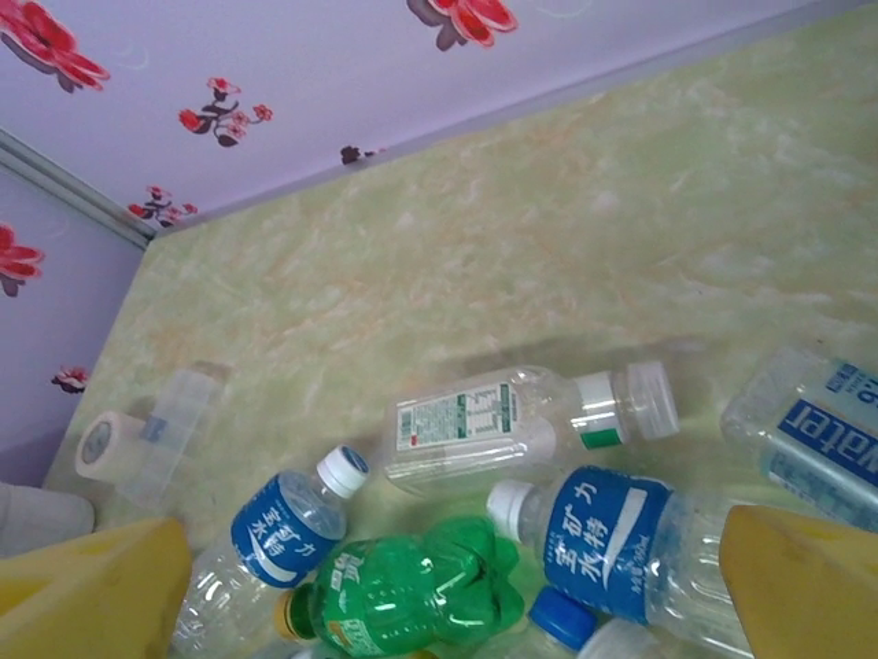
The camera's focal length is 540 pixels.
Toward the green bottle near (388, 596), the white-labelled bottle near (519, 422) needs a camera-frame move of 6.8 cm left, 8.8 cm down and 1.0 cm back.
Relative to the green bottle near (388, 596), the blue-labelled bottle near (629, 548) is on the right in the image.
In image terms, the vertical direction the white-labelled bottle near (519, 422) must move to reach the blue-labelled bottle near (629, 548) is down.
